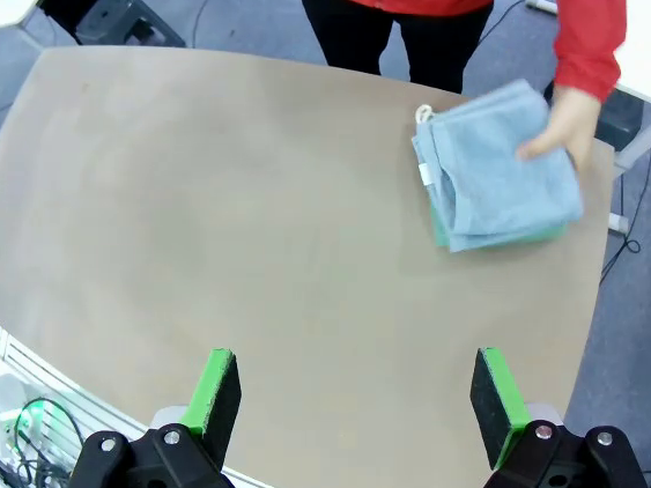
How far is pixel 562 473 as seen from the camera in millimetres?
84

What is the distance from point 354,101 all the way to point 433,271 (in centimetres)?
27.2

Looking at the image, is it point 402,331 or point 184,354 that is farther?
point 184,354

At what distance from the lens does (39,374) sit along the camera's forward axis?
0.74 m

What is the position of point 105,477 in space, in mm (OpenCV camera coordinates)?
(-53, 54, 79)

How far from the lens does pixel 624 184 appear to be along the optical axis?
52.52 inches

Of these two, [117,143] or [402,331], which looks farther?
[117,143]

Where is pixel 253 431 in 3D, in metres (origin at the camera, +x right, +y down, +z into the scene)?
(-0.096, 0.247, 0.511)

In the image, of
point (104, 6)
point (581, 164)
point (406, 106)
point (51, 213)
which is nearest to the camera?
point (581, 164)

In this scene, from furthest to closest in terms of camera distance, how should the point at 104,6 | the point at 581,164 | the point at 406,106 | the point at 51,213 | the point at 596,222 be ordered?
the point at 104,6, the point at 51,213, the point at 406,106, the point at 596,222, the point at 581,164

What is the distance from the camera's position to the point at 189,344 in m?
0.55

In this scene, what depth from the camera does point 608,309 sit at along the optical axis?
125.2 centimetres

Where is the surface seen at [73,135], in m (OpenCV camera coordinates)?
(-0.478, -0.206, 0.678)

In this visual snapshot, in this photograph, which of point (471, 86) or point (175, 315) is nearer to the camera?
point (175, 315)

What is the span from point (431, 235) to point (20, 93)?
94.8 cm

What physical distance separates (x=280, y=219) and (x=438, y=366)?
28.4cm

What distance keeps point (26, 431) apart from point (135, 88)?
758 mm

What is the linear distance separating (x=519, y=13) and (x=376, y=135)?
1.55m

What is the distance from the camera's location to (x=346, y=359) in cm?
51.3

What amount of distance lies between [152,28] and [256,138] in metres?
1.58

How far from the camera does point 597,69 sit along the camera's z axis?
376 mm

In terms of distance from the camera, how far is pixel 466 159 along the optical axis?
47.9cm

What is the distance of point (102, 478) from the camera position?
0.256 ft
